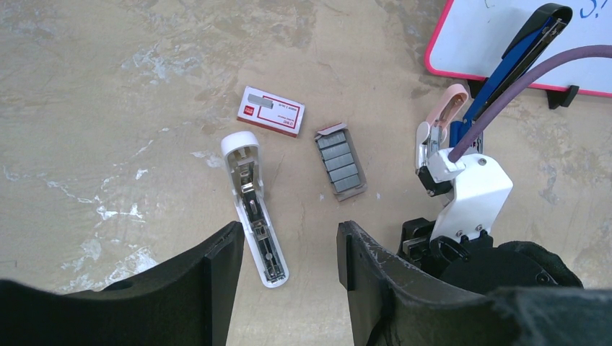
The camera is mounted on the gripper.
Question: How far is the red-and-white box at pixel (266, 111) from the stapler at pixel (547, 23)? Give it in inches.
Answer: 11.7 in

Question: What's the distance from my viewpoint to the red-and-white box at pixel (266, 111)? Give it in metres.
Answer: 0.337 m

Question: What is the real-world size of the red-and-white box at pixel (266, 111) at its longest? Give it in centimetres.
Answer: 6.8 cm

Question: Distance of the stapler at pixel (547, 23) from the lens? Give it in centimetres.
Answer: 30.6 cm

